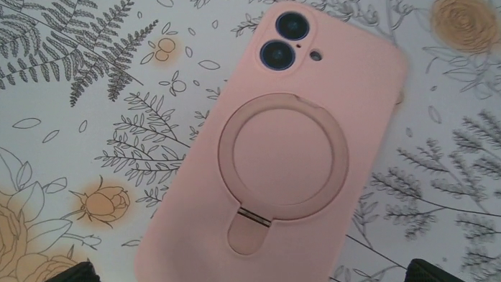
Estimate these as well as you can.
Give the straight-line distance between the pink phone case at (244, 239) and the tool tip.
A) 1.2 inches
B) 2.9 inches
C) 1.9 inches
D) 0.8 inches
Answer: A
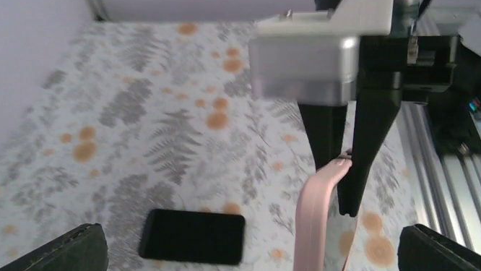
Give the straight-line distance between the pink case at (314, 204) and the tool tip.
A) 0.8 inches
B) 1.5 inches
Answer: B
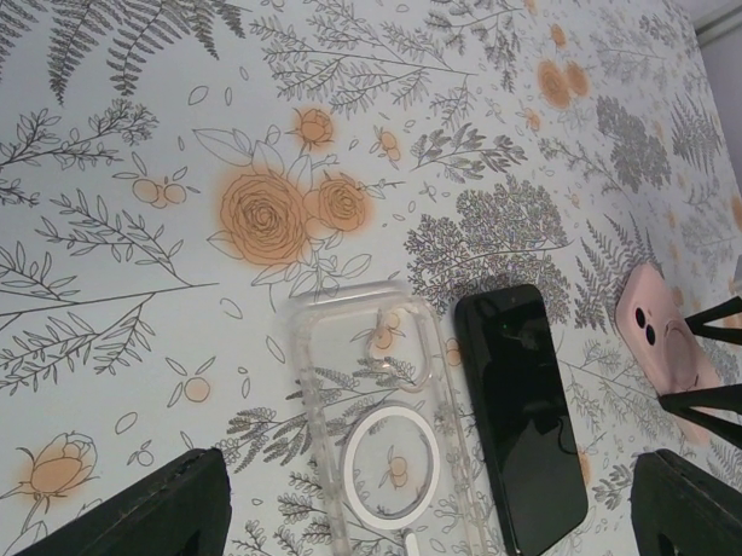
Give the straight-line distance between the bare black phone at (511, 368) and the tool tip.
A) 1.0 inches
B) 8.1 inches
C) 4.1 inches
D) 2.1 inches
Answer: B
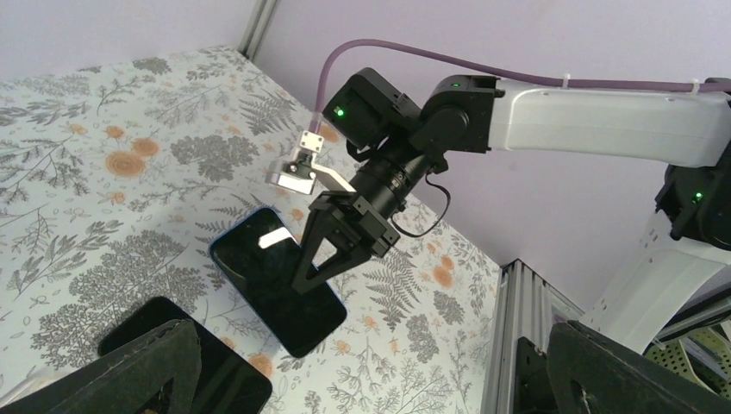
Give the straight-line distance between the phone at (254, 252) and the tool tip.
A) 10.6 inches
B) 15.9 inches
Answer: A
